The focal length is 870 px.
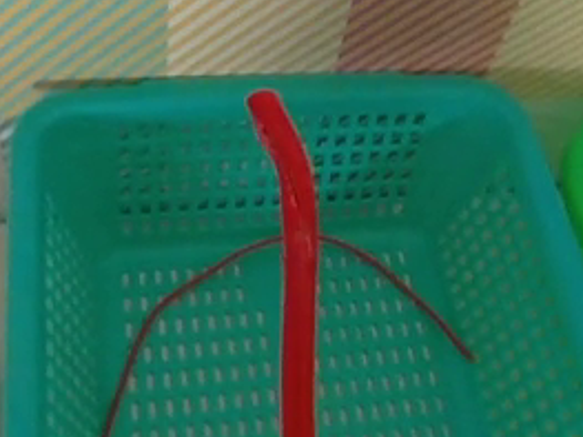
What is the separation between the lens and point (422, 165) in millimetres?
491

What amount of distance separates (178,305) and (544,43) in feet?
0.80

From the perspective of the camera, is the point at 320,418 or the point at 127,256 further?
the point at 127,256

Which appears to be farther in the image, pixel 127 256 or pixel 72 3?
pixel 127 256

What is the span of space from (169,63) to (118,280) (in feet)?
0.42

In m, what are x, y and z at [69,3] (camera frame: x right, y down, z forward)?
(-0.099, -0.096, 0.386)

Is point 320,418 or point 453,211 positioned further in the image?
point 453,211

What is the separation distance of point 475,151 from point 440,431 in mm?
149

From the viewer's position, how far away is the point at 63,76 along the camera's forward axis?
1.397 ft

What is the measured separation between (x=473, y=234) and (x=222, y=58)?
0.17 metres

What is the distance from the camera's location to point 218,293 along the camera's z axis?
0.49 metres

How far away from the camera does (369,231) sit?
521 mm

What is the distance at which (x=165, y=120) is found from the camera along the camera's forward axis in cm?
43.5

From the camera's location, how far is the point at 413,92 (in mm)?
454

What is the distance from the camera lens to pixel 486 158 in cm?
46.2

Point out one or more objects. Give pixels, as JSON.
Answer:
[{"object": "red cable", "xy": [295, 302]}]

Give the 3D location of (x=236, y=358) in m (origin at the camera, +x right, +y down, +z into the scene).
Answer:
(-0.029, 0.074, 0.473)

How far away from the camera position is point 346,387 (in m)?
0.47
